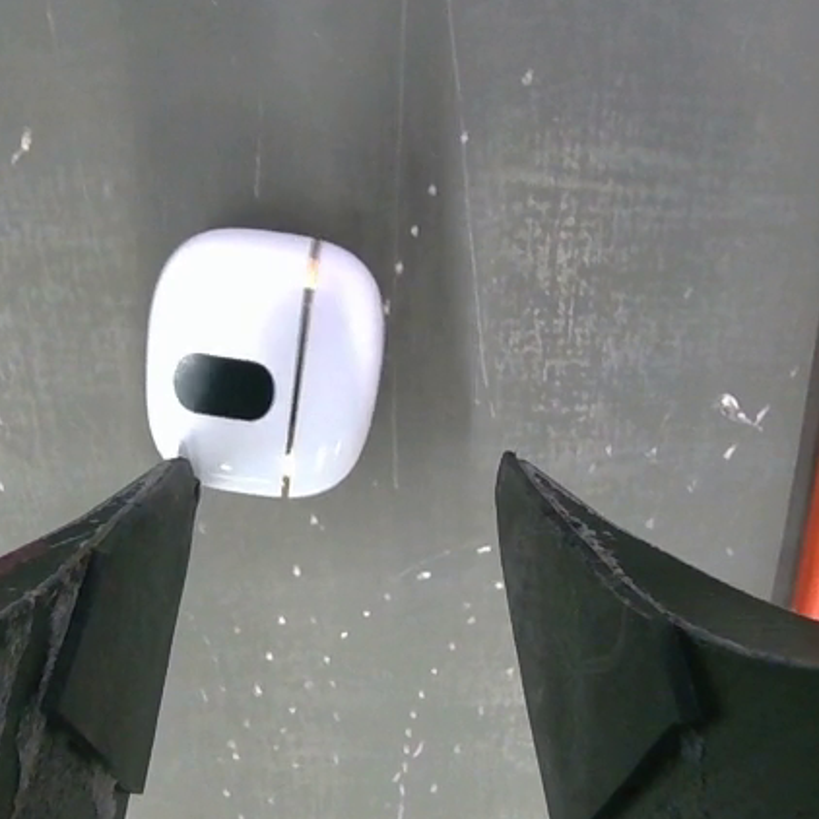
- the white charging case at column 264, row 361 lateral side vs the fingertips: left
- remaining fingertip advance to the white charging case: 11 millimeters
